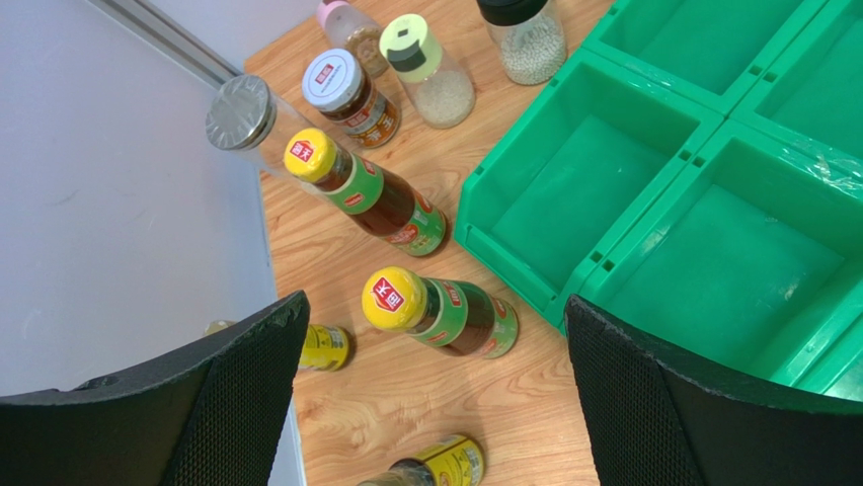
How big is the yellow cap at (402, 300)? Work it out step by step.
Physical size: about 3.3 cm
Edge pixels: (362, 292), (426, 305)
Apparent size = sqrt((426 - 362)^2 + (305 - 292)^2) = 65 px
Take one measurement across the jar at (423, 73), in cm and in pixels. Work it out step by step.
Physical size: about 5.0 cm
Edge pixels: (403, 86), (450, 57)
Apparent size = sqrt((450 - 403)^2 + (86 - 57)^2) = 55 px
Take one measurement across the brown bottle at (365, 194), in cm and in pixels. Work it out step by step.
Physical size: about 4.3 cm
Edge pixels: (349, 215), (385, 169)
Apparent size = sqrt((385 - 349)^2 + (215 - 169)^2) = 58 px
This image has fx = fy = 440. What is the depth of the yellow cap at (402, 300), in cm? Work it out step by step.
Depth = focal length * physical size / apparent size = 440 * 3.3 / 65 = 22.3 cm
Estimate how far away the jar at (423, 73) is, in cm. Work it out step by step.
Depth = focal length * physical size / apparent size = 440 * 5.0 / 55 = 40.0 cm
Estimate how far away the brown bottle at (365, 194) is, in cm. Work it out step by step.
Depth = focal length * physical size / apparent size = 440 * 4.3 / 58 = 32.6 cm
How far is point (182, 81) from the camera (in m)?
0.56
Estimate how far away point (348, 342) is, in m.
0.43
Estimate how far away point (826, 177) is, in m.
0.25
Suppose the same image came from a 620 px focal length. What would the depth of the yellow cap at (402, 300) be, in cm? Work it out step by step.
Depth = focal length * physical size / apparent size = 620 * 3.3 / 65 = 31.5 cm
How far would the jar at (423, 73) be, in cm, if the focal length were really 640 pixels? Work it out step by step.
Depth = focal length * physical size / apparent size = 640 * 5.0 / 55 = 58.2 cm
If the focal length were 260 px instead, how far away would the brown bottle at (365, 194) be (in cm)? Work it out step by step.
Depth = focal length * physical size / apparent size = 260 * 4.3 / 58 = 19.3 cm
